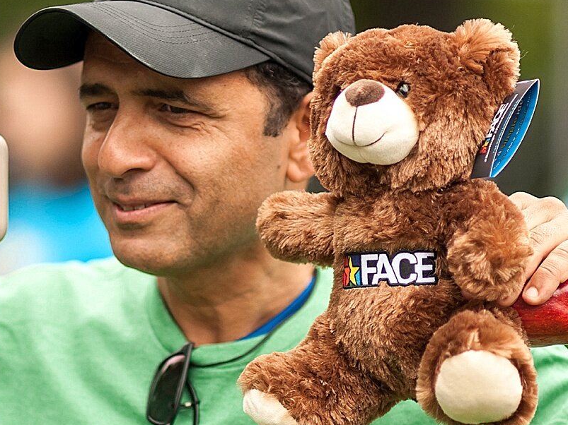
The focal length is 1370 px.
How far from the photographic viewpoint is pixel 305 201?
1.60 metres

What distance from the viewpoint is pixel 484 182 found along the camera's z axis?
59.0 inches

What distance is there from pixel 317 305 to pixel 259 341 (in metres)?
0.11

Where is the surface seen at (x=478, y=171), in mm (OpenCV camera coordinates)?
(213, -45, 1498)

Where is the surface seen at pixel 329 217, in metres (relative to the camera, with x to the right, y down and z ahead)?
(0.05, 0.01, 1.56)

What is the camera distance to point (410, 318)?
1.46 metres

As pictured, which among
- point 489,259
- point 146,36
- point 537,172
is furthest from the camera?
point 537,172

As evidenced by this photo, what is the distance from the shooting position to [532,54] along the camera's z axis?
10.7 m

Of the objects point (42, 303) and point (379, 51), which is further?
point (42, 303)

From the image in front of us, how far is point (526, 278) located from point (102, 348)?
0.86m

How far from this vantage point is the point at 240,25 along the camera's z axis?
196 centimetres

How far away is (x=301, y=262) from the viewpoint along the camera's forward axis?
1.60m

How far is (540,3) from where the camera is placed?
11.1m

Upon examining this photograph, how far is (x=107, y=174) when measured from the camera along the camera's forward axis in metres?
1.97

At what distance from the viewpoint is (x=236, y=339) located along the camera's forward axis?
210cm

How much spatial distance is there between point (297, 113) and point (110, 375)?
0.49m

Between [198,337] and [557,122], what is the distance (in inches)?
245

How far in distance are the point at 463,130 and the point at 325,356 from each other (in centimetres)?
30

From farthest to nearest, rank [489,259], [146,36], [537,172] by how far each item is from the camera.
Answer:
[537,172] → [146,36] → [489,259]

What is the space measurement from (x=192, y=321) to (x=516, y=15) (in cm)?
916

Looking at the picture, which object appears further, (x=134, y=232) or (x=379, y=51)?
(x=134, y=232)

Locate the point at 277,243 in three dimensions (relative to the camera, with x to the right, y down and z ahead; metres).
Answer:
(-0.01, 0.04, 1.59)

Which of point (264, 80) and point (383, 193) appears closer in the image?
point (383, 193)
